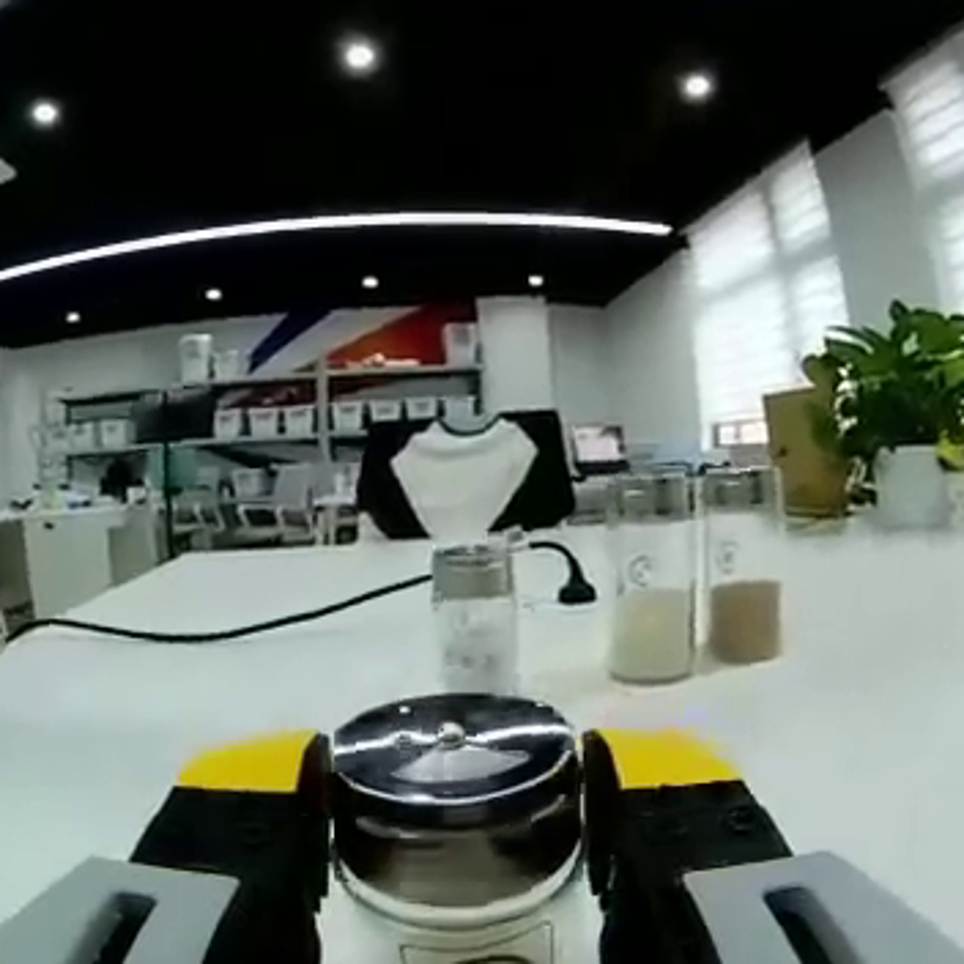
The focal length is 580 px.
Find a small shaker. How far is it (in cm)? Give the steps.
Location: (475, 614)
Edges: (434, 620), (516, 616)
Apparent size = √((516 − 434)² + (620 − 616)²) = 82 px
Real size ≈ 4.3 cm
Distance = focal length × real size / apparent size = 580 × 4.3 / 82 = 30.4 cm
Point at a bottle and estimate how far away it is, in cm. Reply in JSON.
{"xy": [455, 921], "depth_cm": 7.2}
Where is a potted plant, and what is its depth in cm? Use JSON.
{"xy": [910, 398], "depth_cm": 67.6}
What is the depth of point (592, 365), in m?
5.459
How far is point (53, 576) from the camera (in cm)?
262.1
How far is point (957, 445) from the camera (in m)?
0.650
